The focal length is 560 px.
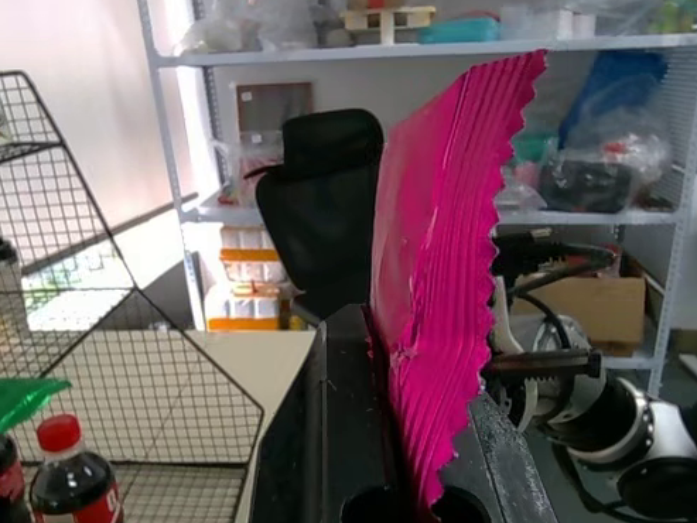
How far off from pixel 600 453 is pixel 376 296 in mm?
358

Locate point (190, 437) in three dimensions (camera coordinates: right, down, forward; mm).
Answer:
(-171, 190, 586)

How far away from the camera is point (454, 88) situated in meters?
0.070

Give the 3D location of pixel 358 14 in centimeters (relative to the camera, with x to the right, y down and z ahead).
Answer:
(2.6, -67.7, 154.7)

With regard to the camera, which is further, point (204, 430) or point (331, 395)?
point (204, 430)

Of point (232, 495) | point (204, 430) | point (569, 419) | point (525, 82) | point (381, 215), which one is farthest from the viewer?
point (204, 430)

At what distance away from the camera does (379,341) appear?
8.2cm

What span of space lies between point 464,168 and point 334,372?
0.101 feet

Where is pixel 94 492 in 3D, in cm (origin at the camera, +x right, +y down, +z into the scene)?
(-17.9, 16.3, 37.4)

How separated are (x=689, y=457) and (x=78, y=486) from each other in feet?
1.363

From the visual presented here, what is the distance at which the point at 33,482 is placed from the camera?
37.0cm

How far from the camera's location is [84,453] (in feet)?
1.267

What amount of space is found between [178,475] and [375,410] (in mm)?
528

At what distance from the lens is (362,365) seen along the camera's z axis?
7.6 cm

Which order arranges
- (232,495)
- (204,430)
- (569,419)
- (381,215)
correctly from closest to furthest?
(381,215) < (569,419) < (232,495) < (204,430)

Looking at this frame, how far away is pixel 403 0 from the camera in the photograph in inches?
60.90

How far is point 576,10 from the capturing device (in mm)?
1504

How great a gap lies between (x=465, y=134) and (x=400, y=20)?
1640 millimetres

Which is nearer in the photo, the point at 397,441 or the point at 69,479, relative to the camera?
the point at 397,441

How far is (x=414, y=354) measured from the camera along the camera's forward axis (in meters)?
0.064

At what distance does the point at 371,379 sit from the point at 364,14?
162.8cm

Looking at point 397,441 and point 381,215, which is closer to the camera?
point 397,441

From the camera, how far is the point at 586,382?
0.352m
